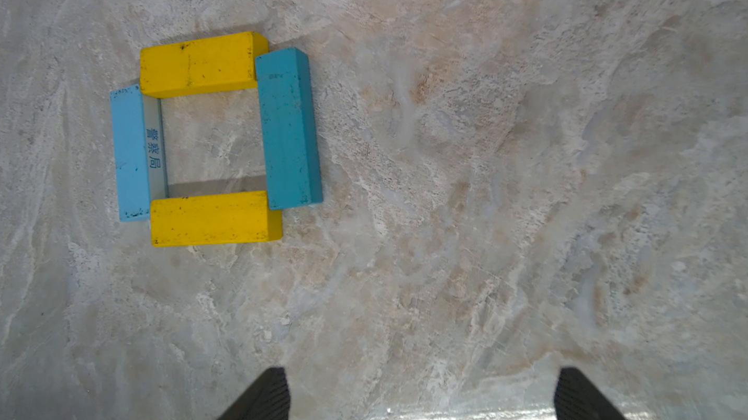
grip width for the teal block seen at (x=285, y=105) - 3.2 cm
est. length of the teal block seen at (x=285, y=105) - 8.9 cm
